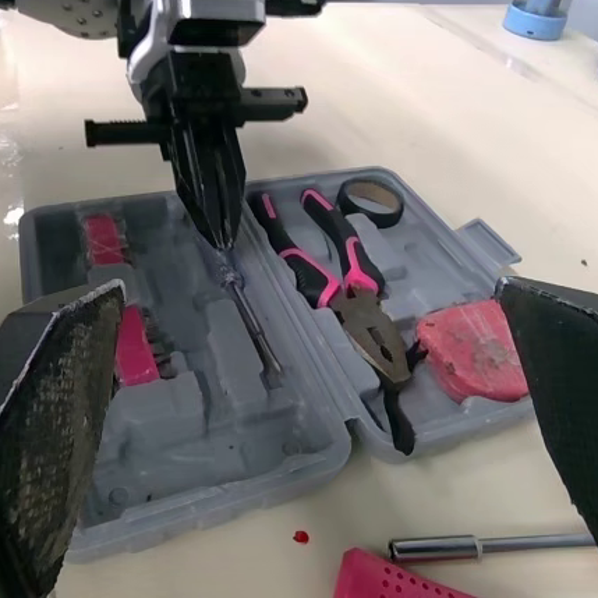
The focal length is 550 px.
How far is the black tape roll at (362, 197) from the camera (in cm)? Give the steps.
True span ~ 4.3 cm
Edges: (340, 188), (402, 213)
Span in pixels = sqrt((402 - 340)**2 + (213 - 188)**2) = 67 px
Depth = focal length * true span / span in pixels = 550 * 4.3 / 67 = 35.3 cm
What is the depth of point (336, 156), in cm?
44.1
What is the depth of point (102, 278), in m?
0.277
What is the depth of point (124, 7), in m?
0.298
